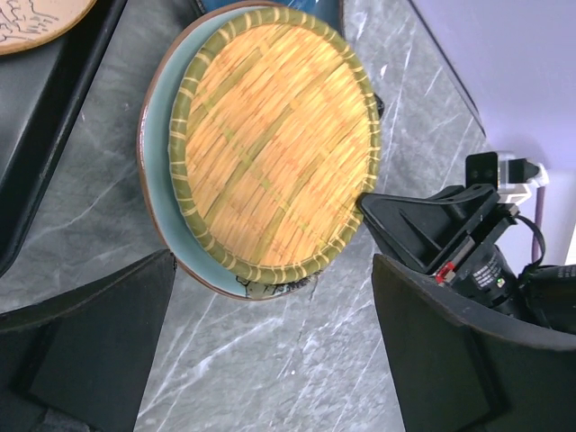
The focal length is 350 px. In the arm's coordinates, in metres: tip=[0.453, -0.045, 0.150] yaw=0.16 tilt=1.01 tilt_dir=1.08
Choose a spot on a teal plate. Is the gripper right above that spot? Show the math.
Teal plate: pixel (162, 198)
Going straight down, the gripper lands at: (193, 236)
Gap right in the image ~ -0.014 m
Gap up in the image ~ 0.022 m
Image right, in the arm's axes = (cos(yaw), sin(yaw)) = (cos(0.16), sin(0.16)) = (0.987, 0.159)
Image up, in the arm's axes = (-sin(yaw), cos(yaw)) = (-0.159, 0.987)
Move = gap right * image right + gap up * image up = -0.014 * (0.987, 0.159) + 0.022 * (-0.159, 0.987) = (-0.017, 0.019) m
New position = tip + move = (0.453, -0.045) + (-0.017, 0.019) = (0.436, -0.026) m
Length of the move = sqrt((-0.017)**2 + 0.019**2) = 0.025 m
Lined up (within 0.02 m)? 0.025 >= 0.02, so no
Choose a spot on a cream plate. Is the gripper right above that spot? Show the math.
Cream plate: pixel (36, 18)
Going straight down, the gripper lands at: (193, 236)
Gap right in the image ~ -0.059 m
Gap up in the image ~ 0.111 m
Image right, in the arm's axes = (cos(yaw), sin(yaw)) = (cos(0.16), sin(0.16)) = (0.987, 0.159)
Image up, in the arm's axes = (-sin(yaw), cos(yaw)) = (-0.159, 0.987)
Move = gap right * image right + gap up * image up = -0.059 * (0.987, 0.159) + 0.111 * (-0.159, 0.987) = (-0.076, 0.100) m
New position = tip + move = (0.453, -0.045) + (-0.076, 0.100) = (0.377, 0.055) m
Length of the move = sqrt((-0.076)**2 + 0.100**2) = 0.126 m
Lined up (within 0.02 m)? 0.126 >= 0.02, so no
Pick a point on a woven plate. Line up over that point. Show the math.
Woven plate: pixel (274, 148)
Going straight down, the gripper lands at: (193, 236)
Gap right in the image ~ 0.066 m
Gap up in the image ~ 0.051 m
Image right, in the arm's axes = (cos(yaw), sin(yaw)) = (cos(0.16), sin(0.16)) = (0.987, 0.159)
Image up, in the arm's axes = (-sin(yaw), cos(yaw)) = (-0.159, 0.987)
Move = gap right * image right + gap up * image up = 0.066 * (0.987, 0.159) + 0.051 * (-0.159, 0.987) = (0.057, 0.061) m
New position = tip + move = (0.453, -0.045) + (0.057, 0.061) = (0.510, 0.016) m
Length of the move = sqrt(0.057**2 + 0.061**2) = 0.083 m
Lined up before the move (within 0.02 m)? 0.083 >= 0.02, so no
